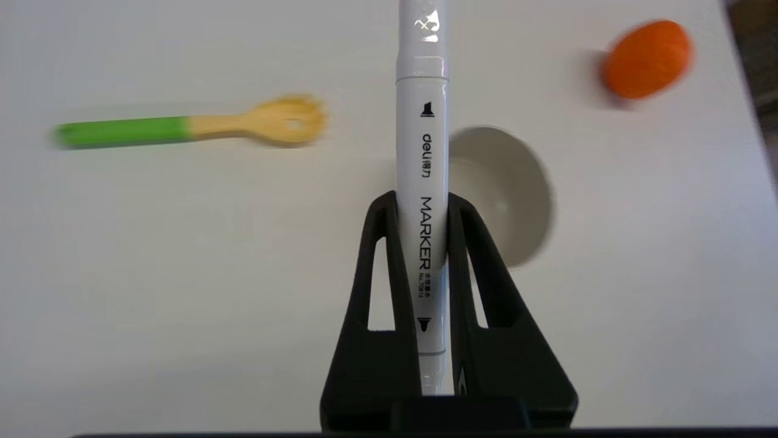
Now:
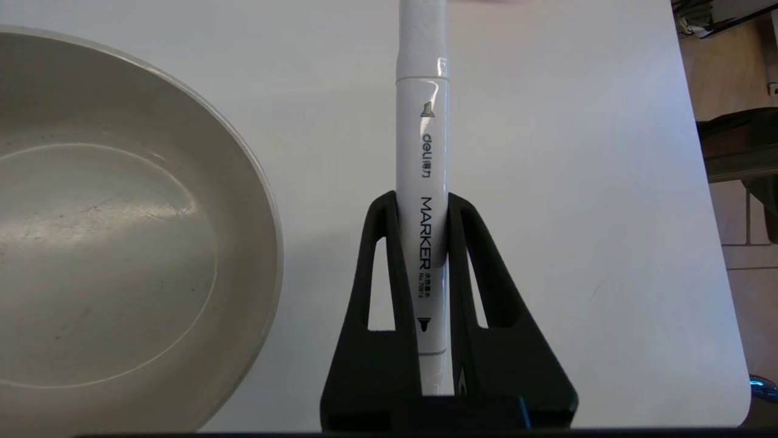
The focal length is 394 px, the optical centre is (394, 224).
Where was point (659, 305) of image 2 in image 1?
[742, 312]
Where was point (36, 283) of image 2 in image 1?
hidden
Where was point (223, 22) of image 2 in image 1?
[502, 119]
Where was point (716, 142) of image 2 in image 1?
out of view
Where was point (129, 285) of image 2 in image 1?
hidden
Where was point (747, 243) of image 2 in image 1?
out of view
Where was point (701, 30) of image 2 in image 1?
out of view
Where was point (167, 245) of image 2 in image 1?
[486, 209]
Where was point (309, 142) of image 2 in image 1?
hidden
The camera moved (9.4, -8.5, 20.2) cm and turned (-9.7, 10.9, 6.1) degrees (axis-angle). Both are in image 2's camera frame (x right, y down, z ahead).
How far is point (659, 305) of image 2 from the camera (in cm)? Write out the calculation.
In image 1: (742, 312)
Lens distortion: small
Without the rotation = (742, 312) rotated by (9.7, -10.9, -6.1) degrees = (626, 209)
Disparity in y = 209 − 305 = -96 px
Pixels from centre = 209 − 224 = -15 px
Depth = (focal length × move down − pixels from centre × move ahead) ÷ disparity = (394 × (-8.5) − (-15) × 20.2) ÷ (-96) = (-3349 − (-303)) ÷ (-96) = -3046 ÷ (-96) = 31.7 cm
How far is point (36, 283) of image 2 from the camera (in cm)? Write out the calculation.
In image 1: hidden, so can't triangulate
Estimated depth ≈ 12.7 cm
